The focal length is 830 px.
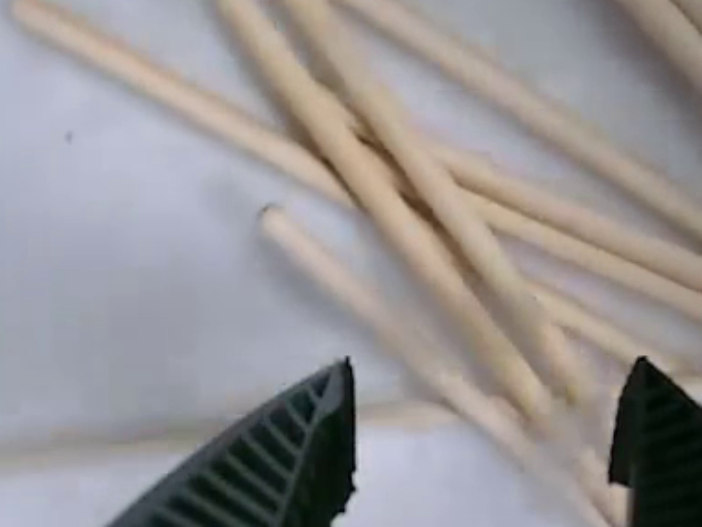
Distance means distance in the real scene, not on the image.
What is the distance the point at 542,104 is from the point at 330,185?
0.124ft

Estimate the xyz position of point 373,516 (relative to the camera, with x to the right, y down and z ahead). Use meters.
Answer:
(0.005, 0.052, 0.174)

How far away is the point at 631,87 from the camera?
0.432 ft

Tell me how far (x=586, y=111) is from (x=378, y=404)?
6.8cm

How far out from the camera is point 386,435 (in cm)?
16.5

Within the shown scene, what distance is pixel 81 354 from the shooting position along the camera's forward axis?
160 millimetres

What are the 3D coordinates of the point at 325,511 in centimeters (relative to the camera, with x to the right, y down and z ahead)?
(-0.3, 3.2, 11.1)

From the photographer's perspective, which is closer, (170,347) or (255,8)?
(255,8)

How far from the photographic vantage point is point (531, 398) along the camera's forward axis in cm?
15.8

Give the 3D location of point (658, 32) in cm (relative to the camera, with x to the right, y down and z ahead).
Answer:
(4.9, -3.6, 12.8)

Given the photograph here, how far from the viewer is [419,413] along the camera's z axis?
0.531 ft

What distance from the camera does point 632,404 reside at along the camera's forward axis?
0.11 meters

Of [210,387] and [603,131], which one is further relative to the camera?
[210,387]

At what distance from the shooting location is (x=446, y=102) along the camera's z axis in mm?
135

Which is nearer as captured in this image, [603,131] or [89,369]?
[603,131]

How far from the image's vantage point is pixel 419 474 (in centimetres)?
16.9

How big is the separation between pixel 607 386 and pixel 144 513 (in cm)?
9.3

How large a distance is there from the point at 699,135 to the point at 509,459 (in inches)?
2.87

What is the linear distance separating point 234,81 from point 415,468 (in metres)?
0.08

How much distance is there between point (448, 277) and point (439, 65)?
0.04m

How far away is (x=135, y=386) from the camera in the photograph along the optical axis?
16.3cm
